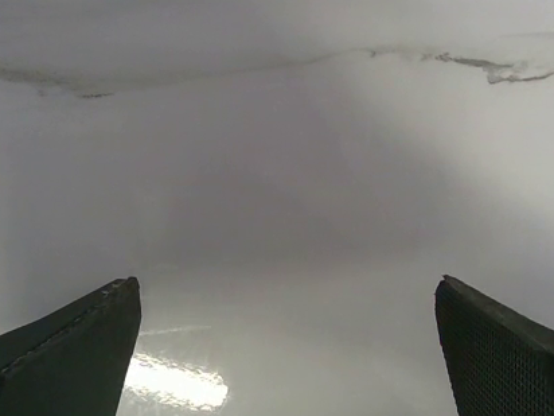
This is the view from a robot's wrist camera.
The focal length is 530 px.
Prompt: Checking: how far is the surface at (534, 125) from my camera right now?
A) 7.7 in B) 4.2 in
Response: A)

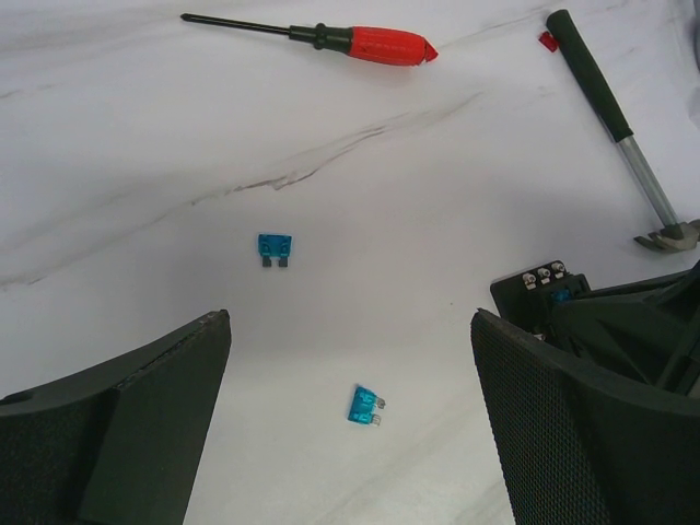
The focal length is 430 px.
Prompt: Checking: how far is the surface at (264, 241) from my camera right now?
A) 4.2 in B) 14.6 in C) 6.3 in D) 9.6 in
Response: D)

